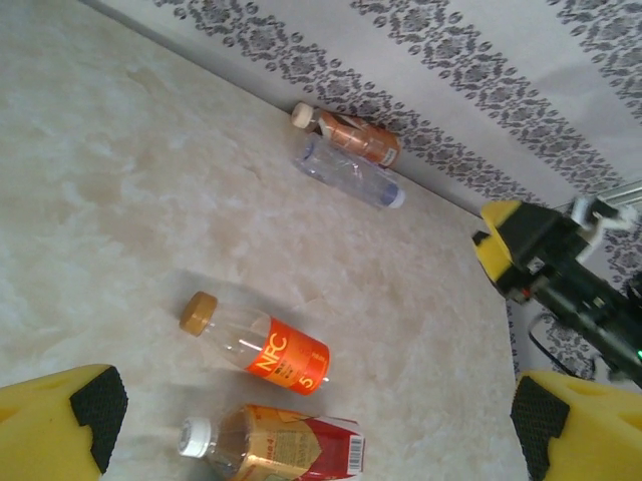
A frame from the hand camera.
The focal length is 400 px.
How far does the spot at pixel x=502, y=89 lie from the point of view of this shot? Roughly is fine.
~0.52 m.
So how far away from us is the spot at pixel x=452, y=151 in this picture? Roughly is fine.
~0.66 m.
What's the z-distance of the spot at pixel x=29, y=360 from the camera? Roughly is fine.
~0.31 m.
Let me check the distance from the spot at pixel x=452, y=151 to the spot at pixel x=453, y=430. Roughly is fine.
~0.44 m.
If I'm looking through this camera, how far away is the spot at pixel x=622, y=309? Roughly is fine.
~0.37 m.
Which has the lower depth value, the spot at pixel x=461, y=49 or the spot at pixel x=453, y=430?
The spot at pixel x=461, y=49.
